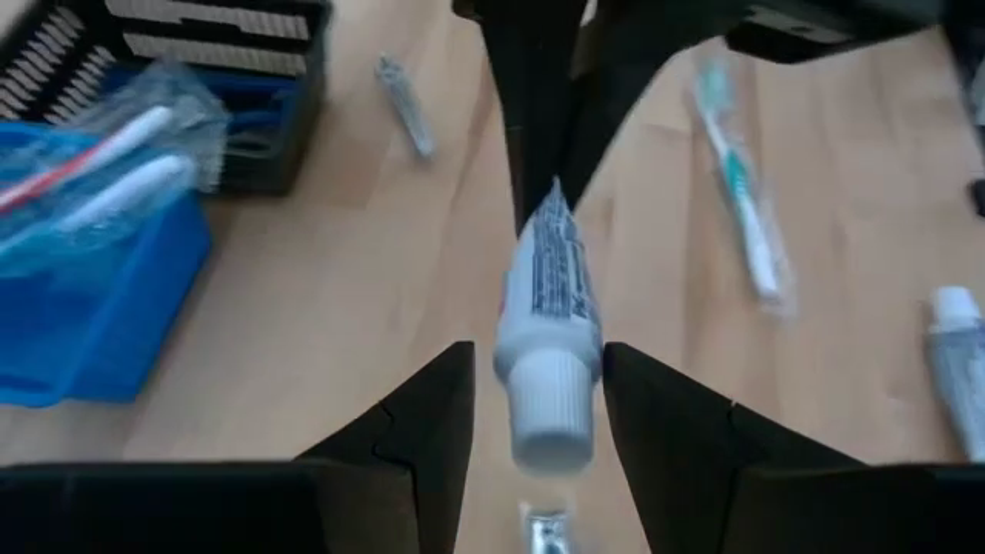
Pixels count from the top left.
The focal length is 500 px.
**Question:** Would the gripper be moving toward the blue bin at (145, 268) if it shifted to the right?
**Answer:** No.

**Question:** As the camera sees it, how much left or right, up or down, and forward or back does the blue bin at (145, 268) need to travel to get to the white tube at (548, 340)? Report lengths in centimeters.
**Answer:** 15.4 centimeters right; 1.8 centimeters down; 9.8 centimeters back.

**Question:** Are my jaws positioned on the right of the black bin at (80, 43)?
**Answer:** Yes.

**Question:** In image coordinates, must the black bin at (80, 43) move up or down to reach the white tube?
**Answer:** Down.

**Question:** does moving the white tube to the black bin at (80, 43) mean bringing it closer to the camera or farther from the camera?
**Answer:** Farther.

